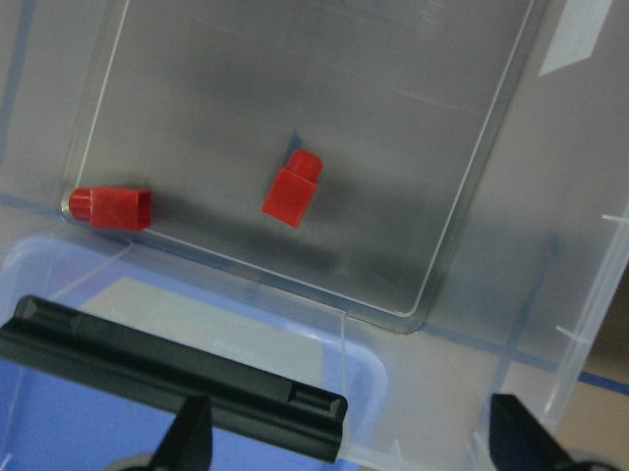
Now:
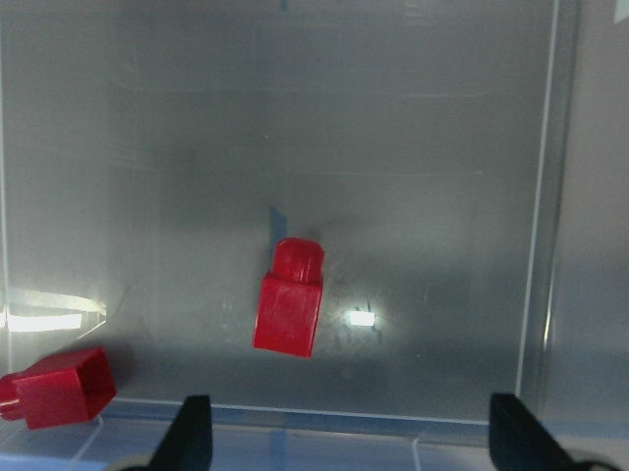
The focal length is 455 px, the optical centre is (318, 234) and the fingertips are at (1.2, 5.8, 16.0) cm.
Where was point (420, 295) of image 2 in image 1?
[375, 215]
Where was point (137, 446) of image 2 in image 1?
[159, 263]
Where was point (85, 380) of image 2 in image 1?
[140, 204]
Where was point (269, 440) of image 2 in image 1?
[248, 285]
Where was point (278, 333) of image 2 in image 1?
[281, 206]
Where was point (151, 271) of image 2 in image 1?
[199, 145]
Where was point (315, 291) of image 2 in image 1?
[312, 187]
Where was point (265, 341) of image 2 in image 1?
[270, 209]
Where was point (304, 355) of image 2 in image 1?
[292, 226]
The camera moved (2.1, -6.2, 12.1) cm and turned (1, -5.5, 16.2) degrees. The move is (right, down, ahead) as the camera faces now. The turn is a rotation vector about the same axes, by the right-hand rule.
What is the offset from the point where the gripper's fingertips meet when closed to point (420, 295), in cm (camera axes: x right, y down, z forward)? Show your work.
Match in image 1: (375, 215)
Lens distortion: small
Without the rotation = (375, 215) rotated by (-1, 5.5, -16.2) degrees = (413, 201)
Parallax in y = 201 - 295 = -94 px
Pixels from centre = 201 - 234 = -33 px
Depth = (focal length * move down - pixels from centre * move ahead) / parallax = (455 * (-6.2) - (-33) * 12.1) / (-94) = (-2821 - (-399.3)) / (-94) = -2421.7 / (-94) = 25.8 cm
Right of the camera = (x - centre x) * depth / focal length = (420 - 318) * 25.8 / 455 = 5.8 cm
Down from the camera = (y - centre y) * depth / focal length = (295 - 234) * 25.8 / 455 = 3.5 cm
Offset = (right, down, depth) - fingertips = (5.8, 3.5, 25.8) - (1.2, 5.8, 16.0) = (4.6, -2.3, 9.8) cm
Between the fingers? no
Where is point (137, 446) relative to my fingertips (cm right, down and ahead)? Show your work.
Match in image 1: (159, 263)
Lens distortion: small
Without the rotation = (159, 263) rotated by (-1, 5.5, -16.2) degrees = (221, 306)
Parallax in y = 306 - 446 = -140 px
Pixels from centre = 306 - 234 = 72 px
Depth = (focal length * move down - pixels from centre * move ahead) / parallax = (455 * (-6.2) - 72 * 12.1) / (-140) = (-2821 - 871.2) / (-140) = -3692.2 / (-140) = 26.4 cm
Right of the camera = (x - centre x) * depth / focal length = (137 - 318) * 26.4 / 455 = -10.5 cm
Down from the camera = (y - centre y) * depth / focal length = (446 - 234) * 26.4 / 455 = 12.3 cm
Offset = (right, down, depth) - fingertips = (-10.5, 12.3, 26.4) - (1.2, 5.8, 16.0) = (-11.7, 6.5, 10.4) cm
Between the fingers? no
